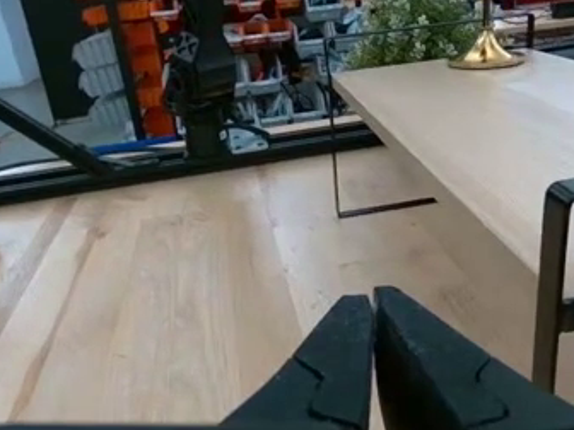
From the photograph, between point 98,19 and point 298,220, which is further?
point 98,19

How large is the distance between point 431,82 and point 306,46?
79.24 inches

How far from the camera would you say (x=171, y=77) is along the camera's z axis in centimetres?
72.7

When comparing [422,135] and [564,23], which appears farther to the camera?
[564,23]

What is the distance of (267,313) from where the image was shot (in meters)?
0.435

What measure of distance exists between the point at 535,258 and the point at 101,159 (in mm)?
668

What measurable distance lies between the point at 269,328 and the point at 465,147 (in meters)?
0.208

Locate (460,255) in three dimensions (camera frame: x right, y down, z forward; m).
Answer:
(0.152, 0.035, 0.477)

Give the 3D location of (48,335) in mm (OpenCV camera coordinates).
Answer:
(-188, 95, 447)

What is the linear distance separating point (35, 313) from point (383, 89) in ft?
1.133

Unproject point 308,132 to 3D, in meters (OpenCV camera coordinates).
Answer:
(0.033, -0.123, 0.828)

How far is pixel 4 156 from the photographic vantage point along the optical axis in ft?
14.179

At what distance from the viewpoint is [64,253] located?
58.6 cm

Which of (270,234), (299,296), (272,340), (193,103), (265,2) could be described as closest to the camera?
(272,340)

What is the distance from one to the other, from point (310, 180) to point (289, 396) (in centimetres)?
63.4

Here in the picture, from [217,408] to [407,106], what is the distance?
0.765 ft

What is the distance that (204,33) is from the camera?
68.4 cm

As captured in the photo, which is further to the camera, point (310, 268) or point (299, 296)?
point (310, 268)

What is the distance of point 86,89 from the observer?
2794 mm

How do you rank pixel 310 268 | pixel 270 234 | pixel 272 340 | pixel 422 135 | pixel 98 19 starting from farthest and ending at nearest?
pixel 98 19, pixel 270 234, pixel 310 268, pixel 272 340, pixel 422 135

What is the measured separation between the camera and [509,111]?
13.01 inches

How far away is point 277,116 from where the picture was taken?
95.17 inches

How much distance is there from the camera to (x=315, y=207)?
0.611 m
